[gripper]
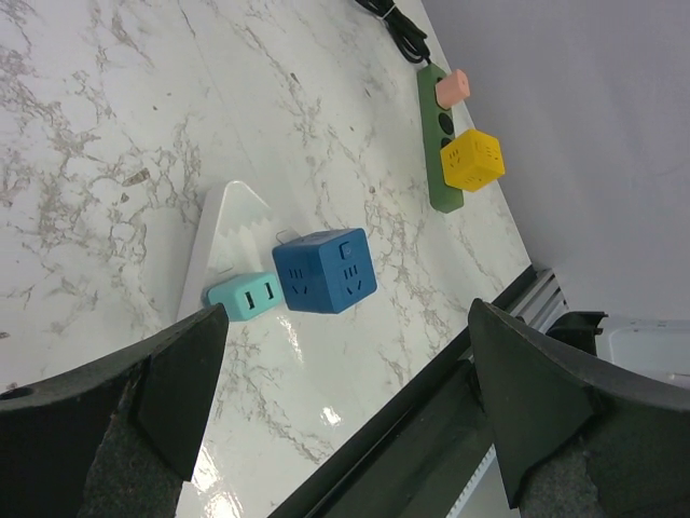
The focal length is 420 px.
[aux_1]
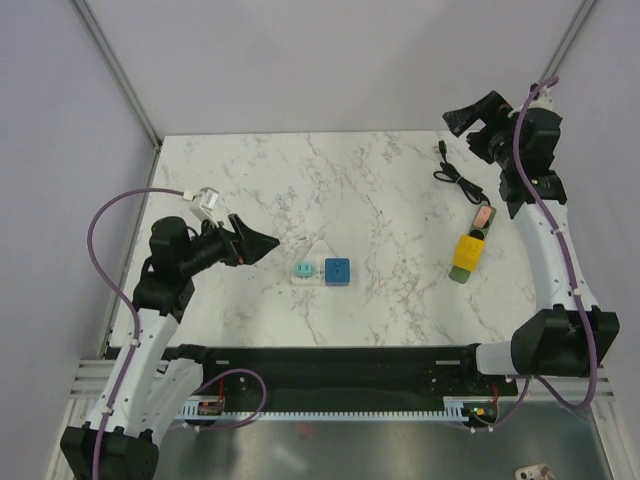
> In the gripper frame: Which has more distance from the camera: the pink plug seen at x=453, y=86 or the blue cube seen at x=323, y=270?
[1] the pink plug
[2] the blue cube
[1] the pink plug
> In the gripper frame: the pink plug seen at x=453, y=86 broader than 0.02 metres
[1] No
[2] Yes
[2] Yes
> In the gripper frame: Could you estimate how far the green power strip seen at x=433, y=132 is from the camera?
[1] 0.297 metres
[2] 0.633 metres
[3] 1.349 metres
[2] 0.633 metres
